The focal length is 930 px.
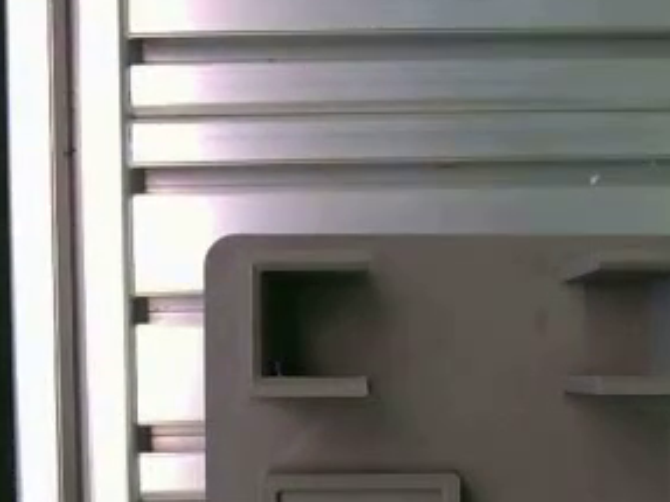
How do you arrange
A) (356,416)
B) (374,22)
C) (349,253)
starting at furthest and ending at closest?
(374,22) > (356,416) > (349,253)

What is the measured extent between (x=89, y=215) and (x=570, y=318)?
15.1cm

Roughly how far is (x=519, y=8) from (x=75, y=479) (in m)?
0.202

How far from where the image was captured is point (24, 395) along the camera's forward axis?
283mm

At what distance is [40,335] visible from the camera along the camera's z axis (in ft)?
0.933

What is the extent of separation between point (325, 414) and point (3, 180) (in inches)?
38.50

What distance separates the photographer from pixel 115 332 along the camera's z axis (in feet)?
0.935

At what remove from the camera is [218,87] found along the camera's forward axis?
0.295 m

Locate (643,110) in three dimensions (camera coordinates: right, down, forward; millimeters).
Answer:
(97, -43, 295)

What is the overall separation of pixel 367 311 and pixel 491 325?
3.8 cm

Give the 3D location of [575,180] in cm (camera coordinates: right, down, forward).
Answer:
(7.5, -2.1, 29.3)

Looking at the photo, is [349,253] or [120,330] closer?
[349,253]

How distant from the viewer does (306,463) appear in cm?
27.4

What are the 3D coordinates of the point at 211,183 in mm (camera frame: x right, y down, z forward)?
(-39, -20, 294)

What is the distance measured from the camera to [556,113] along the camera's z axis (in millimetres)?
294

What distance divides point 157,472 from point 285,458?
0.135ft

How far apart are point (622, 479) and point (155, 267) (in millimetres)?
157

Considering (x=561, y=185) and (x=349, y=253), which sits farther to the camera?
(x=561, y=185)

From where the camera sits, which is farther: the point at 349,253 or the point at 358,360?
the point at 358,360

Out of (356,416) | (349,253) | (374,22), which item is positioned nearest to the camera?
(349,253)

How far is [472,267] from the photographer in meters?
0.282

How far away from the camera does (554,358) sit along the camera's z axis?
27.8cm

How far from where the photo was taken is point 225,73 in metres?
0.295
